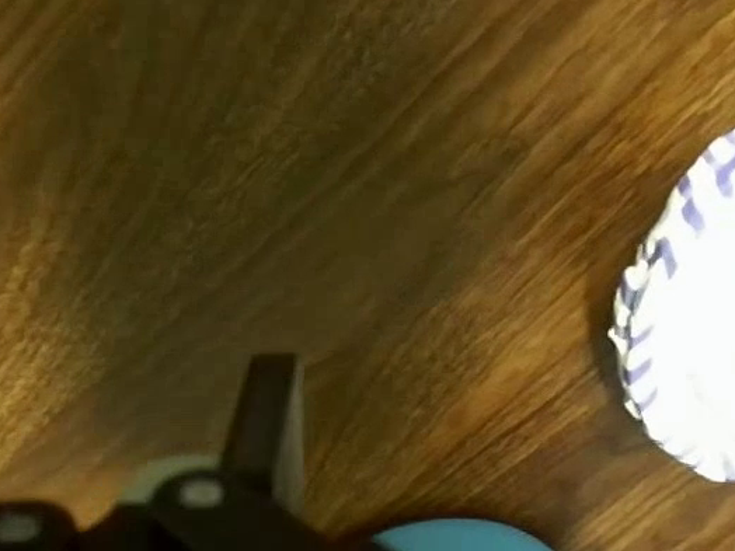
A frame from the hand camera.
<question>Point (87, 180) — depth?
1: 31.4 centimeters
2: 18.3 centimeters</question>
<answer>1</answer>
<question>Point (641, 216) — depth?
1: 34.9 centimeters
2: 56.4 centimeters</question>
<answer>1</answer>
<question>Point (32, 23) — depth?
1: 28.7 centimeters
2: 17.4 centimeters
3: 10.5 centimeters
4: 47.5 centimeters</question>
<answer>1</answer>
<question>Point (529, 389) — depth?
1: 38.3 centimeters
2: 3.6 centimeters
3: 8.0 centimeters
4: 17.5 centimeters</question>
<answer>1</answer>
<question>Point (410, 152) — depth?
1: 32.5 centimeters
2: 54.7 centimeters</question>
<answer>1</answer>
